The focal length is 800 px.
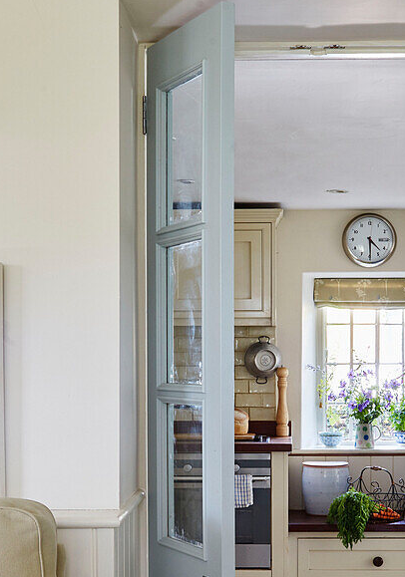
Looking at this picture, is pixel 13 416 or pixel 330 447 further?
pixel 330 447

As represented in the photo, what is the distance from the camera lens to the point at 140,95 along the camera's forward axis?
8.62ft

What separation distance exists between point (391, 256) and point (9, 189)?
3761mm

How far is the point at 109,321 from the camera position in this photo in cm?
228

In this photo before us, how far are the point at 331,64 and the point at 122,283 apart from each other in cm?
132

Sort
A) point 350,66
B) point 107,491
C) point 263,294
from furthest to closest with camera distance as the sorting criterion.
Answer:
point 263,294 → point 350,66 → point 107,491

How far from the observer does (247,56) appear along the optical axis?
105 inches

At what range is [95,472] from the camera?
224cm

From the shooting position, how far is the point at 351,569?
14.6ft

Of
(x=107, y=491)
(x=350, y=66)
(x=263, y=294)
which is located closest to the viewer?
(x=107, y=491)

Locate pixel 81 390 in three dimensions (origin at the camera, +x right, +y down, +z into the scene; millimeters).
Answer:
(-345, 290, 2277)

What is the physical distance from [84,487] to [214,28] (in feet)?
4.39

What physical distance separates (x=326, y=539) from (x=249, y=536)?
1.47 feet

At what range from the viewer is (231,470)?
2.24 metres

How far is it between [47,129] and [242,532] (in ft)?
9.25

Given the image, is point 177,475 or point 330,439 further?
point 330,439

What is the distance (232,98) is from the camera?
2254 millimetres

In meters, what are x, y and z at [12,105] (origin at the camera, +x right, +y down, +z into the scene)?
(-0.54, -0.51, 2.37)

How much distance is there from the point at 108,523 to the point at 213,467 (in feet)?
1.10

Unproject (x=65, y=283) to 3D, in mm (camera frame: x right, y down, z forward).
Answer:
(-388, -11, 2305)

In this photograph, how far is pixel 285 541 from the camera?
4.41 meters

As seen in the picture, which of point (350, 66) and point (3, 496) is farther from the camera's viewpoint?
point (350, 66)

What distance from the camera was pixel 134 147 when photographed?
2564 mm
